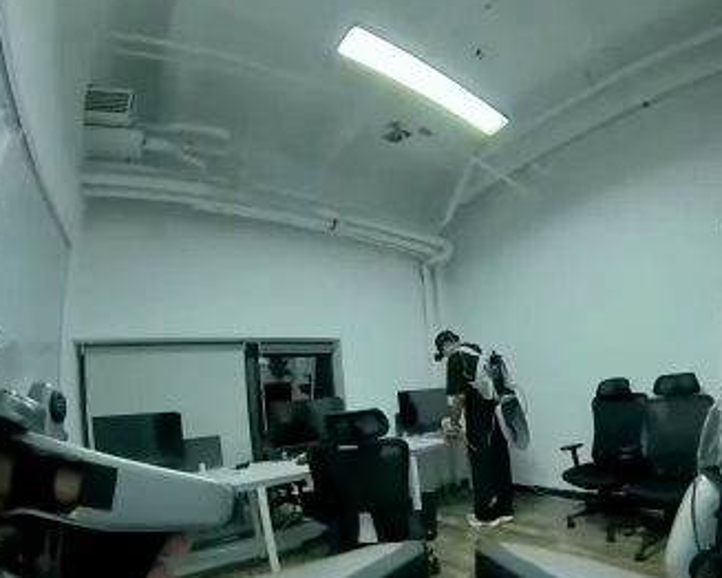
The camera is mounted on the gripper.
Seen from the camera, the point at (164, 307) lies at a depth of 2.62 metres.
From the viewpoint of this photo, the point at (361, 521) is 1.38 metres away.
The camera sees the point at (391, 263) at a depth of 3.83 metres.
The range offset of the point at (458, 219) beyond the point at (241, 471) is 1.99 metres.
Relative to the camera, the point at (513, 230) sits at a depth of 3.35 metres.
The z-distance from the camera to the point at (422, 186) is 3.87 metres.
